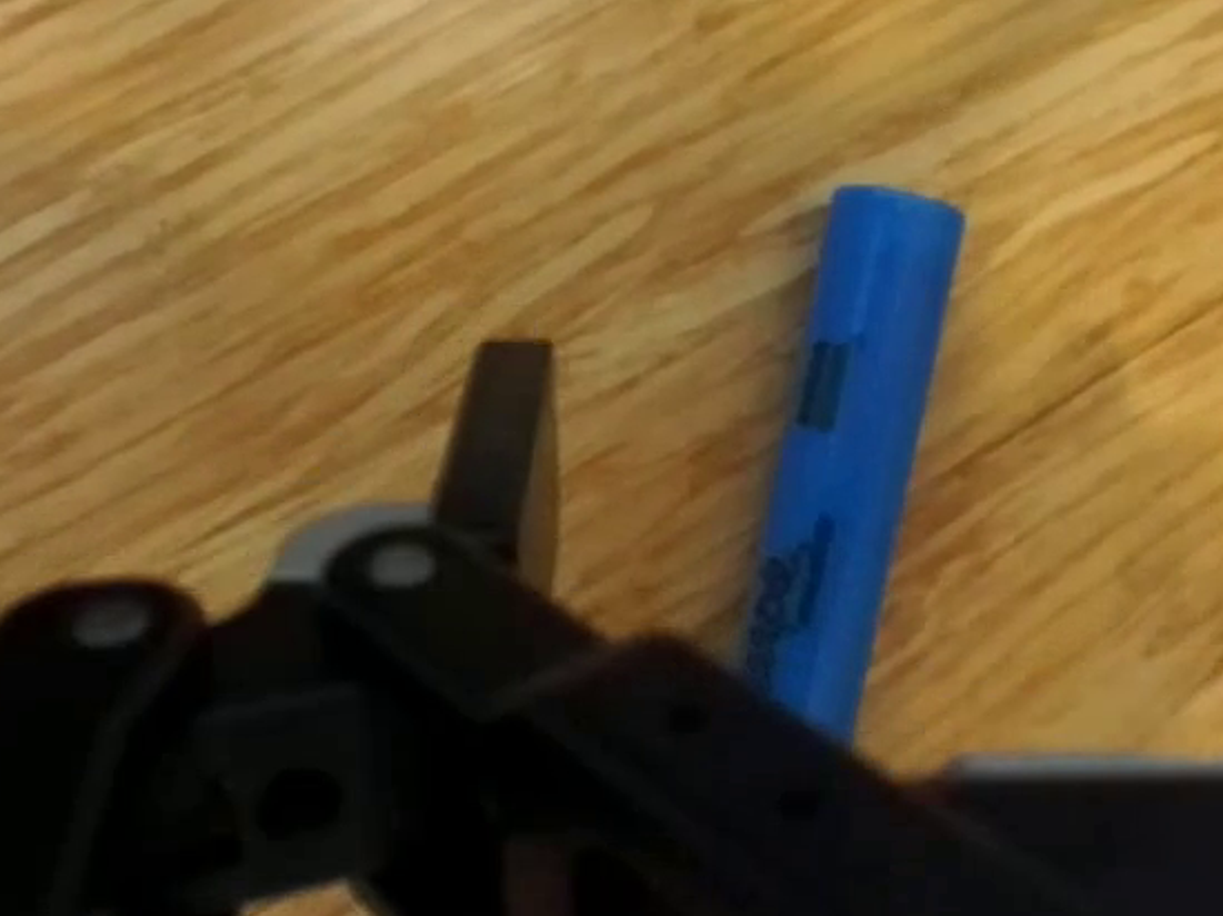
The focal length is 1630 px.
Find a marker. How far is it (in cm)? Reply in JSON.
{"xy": [854, 450], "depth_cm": 20.5}
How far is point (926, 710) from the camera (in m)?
0.221
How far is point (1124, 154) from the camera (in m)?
0.235
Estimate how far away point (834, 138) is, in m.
0.229
